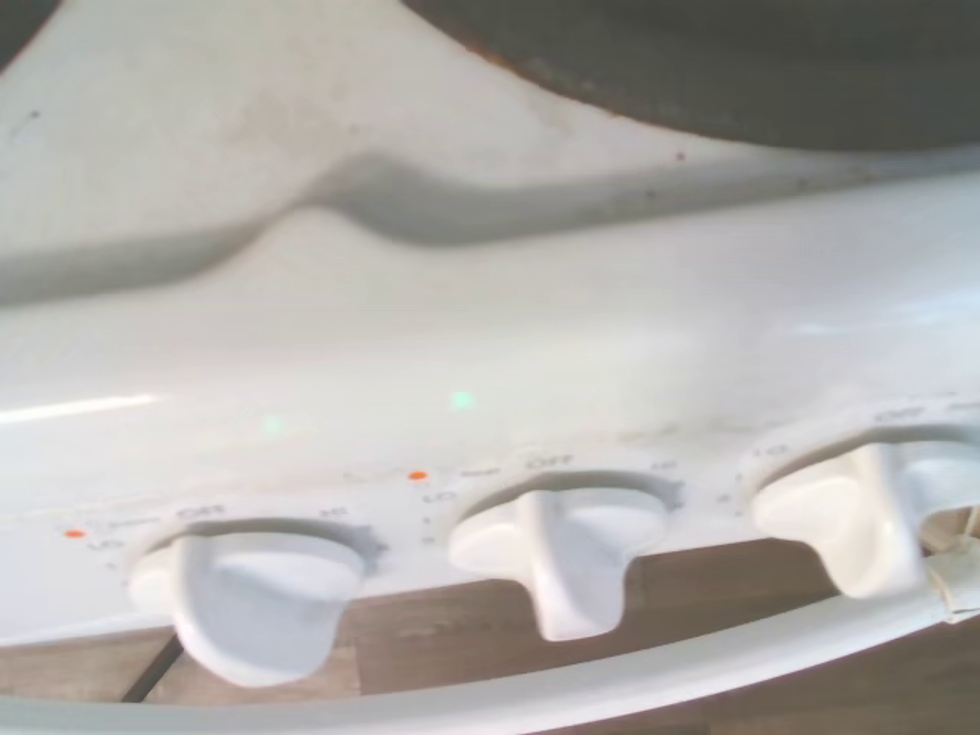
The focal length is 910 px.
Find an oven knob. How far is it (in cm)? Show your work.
Position in the image: (567, 544)
Opposite edges: (455, 565), (628, 565)
Size in the image = 628 − 455 = 173 px
Actual size ≈ 3.9 cm
Distance = focal length × actual size / size in the image = 910 × 3.9 / 173 = 20.5 cm
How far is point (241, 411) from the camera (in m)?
0.154
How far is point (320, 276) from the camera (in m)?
0.152
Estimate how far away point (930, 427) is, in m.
0.189
